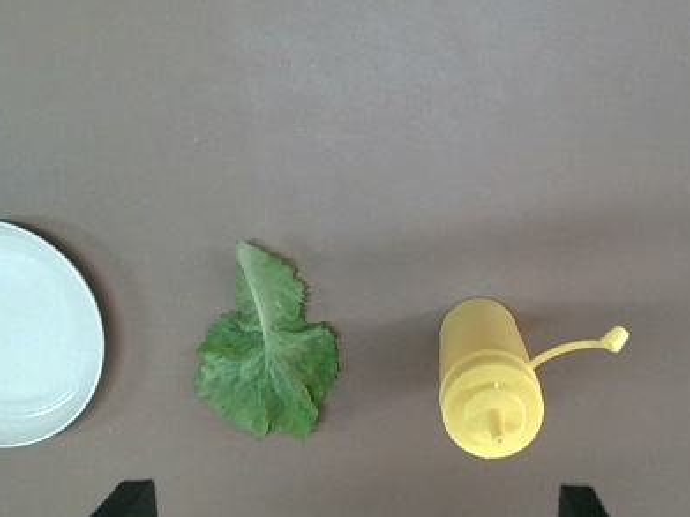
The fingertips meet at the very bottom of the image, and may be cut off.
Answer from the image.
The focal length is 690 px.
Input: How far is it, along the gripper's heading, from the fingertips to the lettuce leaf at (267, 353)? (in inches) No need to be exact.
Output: 16 in
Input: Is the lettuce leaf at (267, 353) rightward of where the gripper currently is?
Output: no
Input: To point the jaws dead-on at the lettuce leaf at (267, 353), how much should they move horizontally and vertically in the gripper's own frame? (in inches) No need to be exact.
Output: 4 in left; 3 in down
